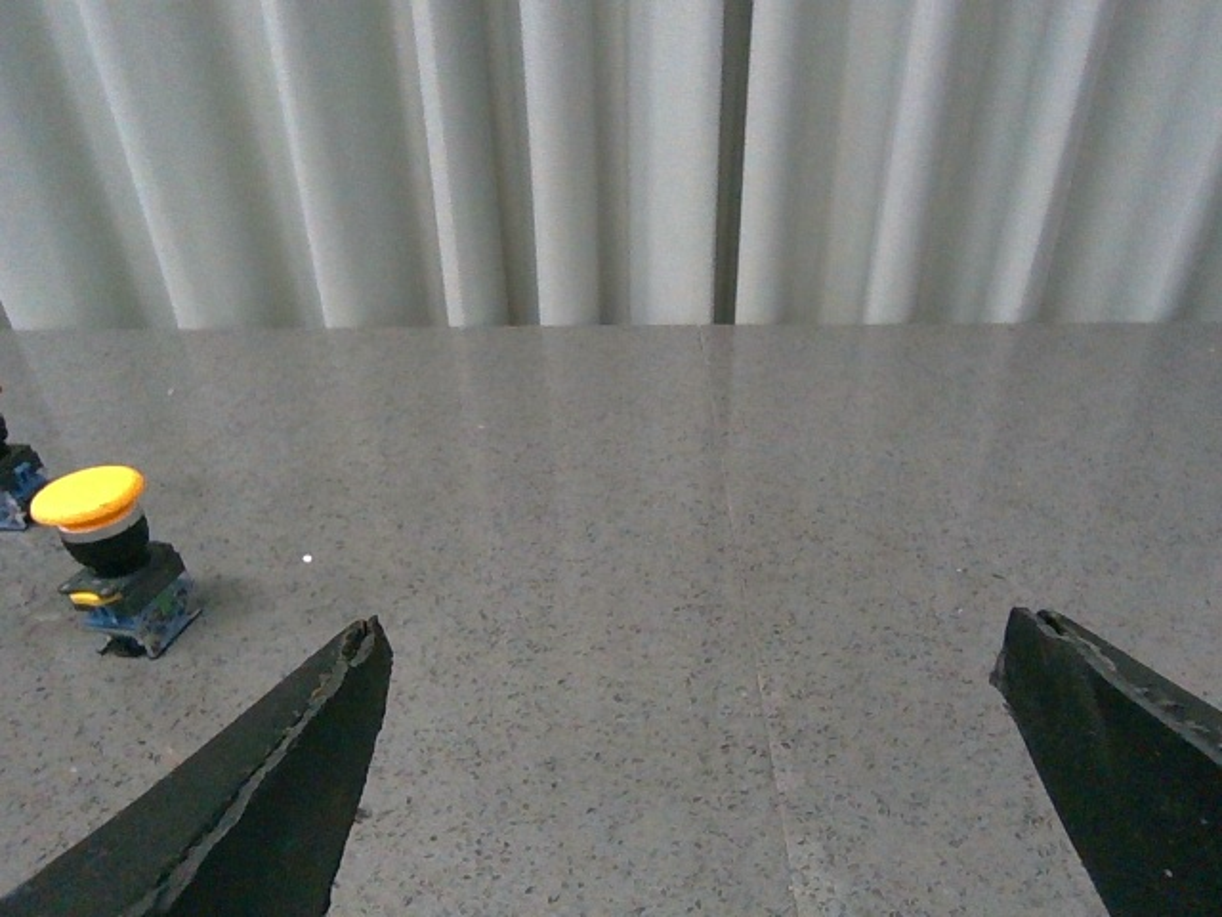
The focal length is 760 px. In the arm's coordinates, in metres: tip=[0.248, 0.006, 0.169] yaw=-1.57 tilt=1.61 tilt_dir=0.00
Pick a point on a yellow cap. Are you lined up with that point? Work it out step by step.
Yellow cap: at (83, 501)
Going straight down, the gripper lands: below the image
Gap right in the image ≈ -0.212 m
Gap up in the image ≈ 0.170 m
Image right, in the arm's axes = (cos(yaw), sin(yaw)) = (cos(-1.57), sin(-1.57)) = (0.001, -1.000)
Image up, in the arm's axes = (-sin(yaw), cos(yaw)) = (1.000, 0.001)
Move = gap right × image right + gap up × image up = -0.212 × (0.001, -1.000) + 0.170 × (1.000, 0.001) = (0.170, 0.212) m
Goal = tip + move = (0.248, 0.006) + (0.170, 0.212) = (0.418, 0.218) m
Length of the move = √(0.170² + 0.212²) = 0.272 m
Lined up (within 0.02 m)? 0.272 ≥ 0.02, so no
